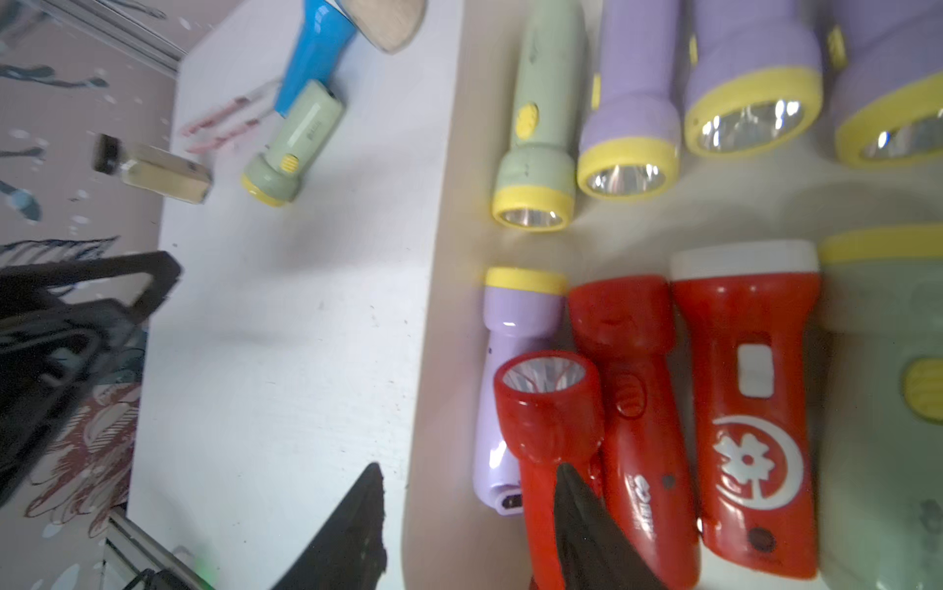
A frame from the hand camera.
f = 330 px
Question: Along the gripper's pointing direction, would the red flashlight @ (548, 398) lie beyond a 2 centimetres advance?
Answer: Yes.

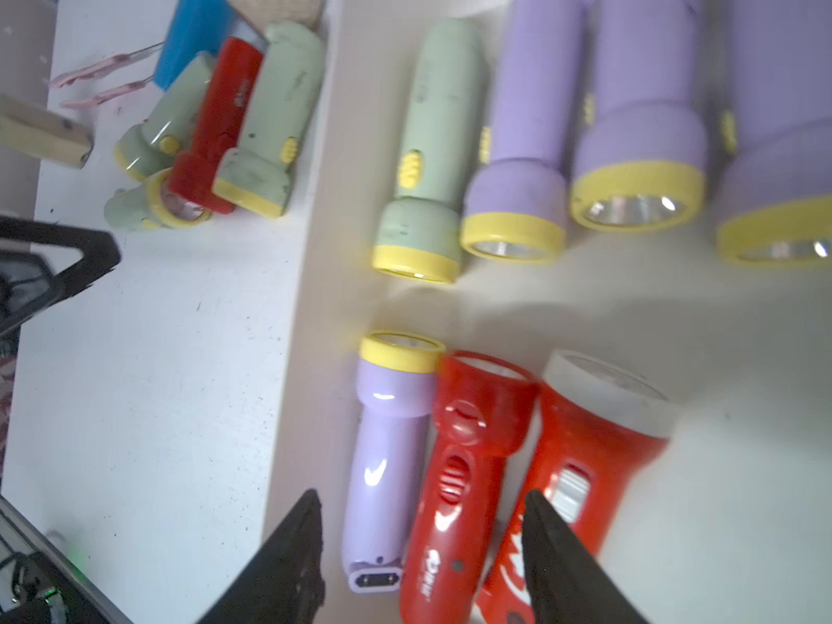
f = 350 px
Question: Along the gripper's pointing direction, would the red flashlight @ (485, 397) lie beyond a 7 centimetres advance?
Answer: No.

